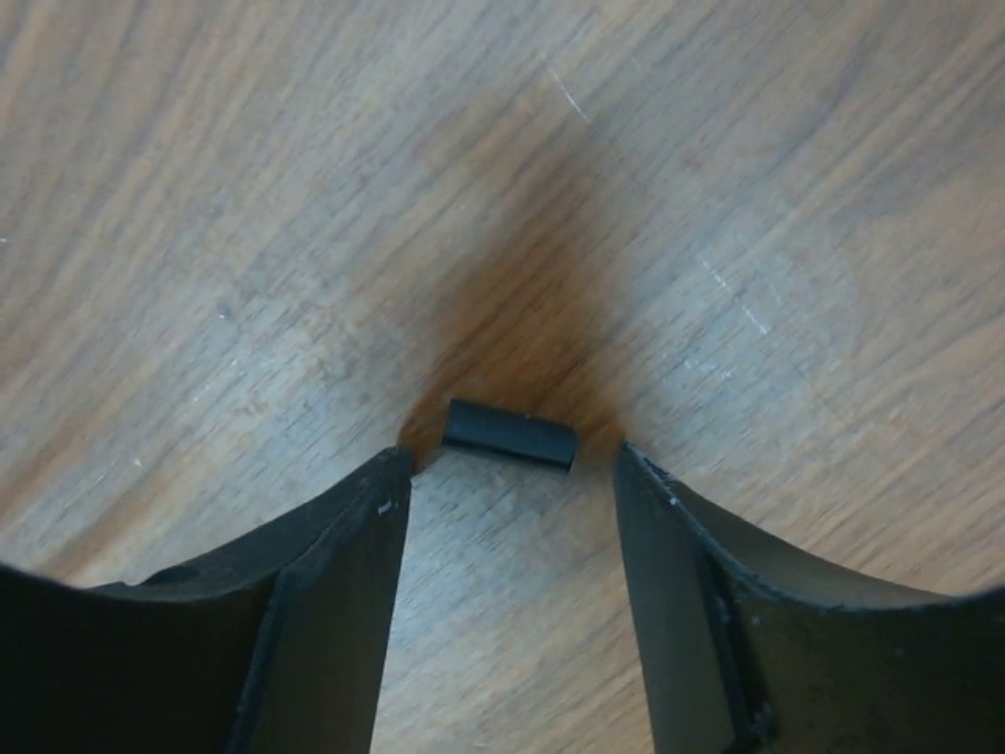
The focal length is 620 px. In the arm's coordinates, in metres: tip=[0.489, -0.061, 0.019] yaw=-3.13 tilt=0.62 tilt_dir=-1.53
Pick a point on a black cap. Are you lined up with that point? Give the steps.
Black cap: pixel (509, 437)
Going straight down, the gripper lands at: (509, 461)
Gap right in the image ≈ 0.000 m
Gap up in the image ≈ 0.007 m
Image right, in the arm's axes = (cos(yaw), sin(yaw)) = (cos(-3.13), sin(-3.13)) = (-1.000, -0.012)
Image up, in the arm's axes = (-sin(yaw), cos(yaw)) = (0.012, -1.000)
Move = gap right × image right + gap up × image up = 0.000 × (-1.000, -0.012) + 0.007 × (0.012, -1.000) = (0.000, -0.007) m
Goal = tip + move = (0.489, -0.061) + (0.000, -0.007) = (0.489, -0.068) m
Distance to move = √(0.000² + (-0.007)²) = 0.007 m
Lined up (within 0.02 m)? 0.007 < 0.02, so yes
